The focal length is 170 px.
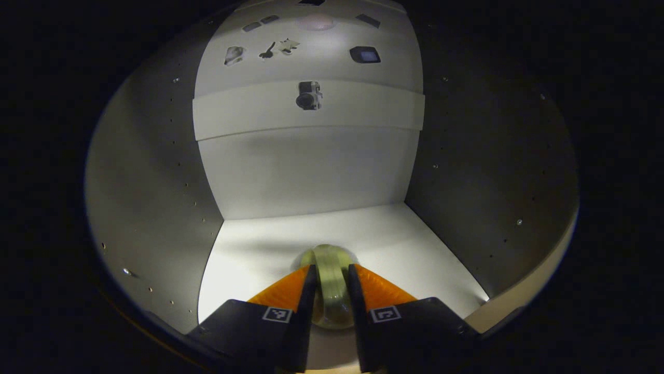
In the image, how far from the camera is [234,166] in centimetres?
21.2

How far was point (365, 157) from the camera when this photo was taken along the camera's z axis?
248mm

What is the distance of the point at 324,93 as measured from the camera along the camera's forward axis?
0.612 feet

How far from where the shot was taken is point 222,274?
0.154m

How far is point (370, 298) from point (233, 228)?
0.247 meters

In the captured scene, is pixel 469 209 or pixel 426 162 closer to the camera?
pixel 469 209

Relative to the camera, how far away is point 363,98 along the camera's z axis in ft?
0.651

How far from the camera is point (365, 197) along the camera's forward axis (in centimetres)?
29.0

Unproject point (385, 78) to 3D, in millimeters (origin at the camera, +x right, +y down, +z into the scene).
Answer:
(83, -191, 187)

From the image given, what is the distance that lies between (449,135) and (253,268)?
0.334 m

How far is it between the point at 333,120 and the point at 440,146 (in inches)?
6.47

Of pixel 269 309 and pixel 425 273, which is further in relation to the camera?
pixel 425 273

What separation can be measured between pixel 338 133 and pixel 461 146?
0.174m

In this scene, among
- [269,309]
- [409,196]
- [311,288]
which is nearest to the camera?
[269,309]

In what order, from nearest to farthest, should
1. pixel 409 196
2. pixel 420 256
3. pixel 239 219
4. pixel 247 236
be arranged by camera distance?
pixel 420 256
pixel 247 236
pixel 239 219
pixel 409 196

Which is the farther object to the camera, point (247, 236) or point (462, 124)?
point (247, 236)

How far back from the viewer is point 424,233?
233 mm

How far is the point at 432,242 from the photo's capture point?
0.213 m

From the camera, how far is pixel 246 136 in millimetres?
194

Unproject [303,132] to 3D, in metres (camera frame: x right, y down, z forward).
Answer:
(-0.038, -0.088, 0.209)

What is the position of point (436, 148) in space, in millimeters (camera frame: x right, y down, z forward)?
(163, -71, 212)

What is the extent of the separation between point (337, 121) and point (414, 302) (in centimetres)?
23.5

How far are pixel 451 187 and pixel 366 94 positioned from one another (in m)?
0.192
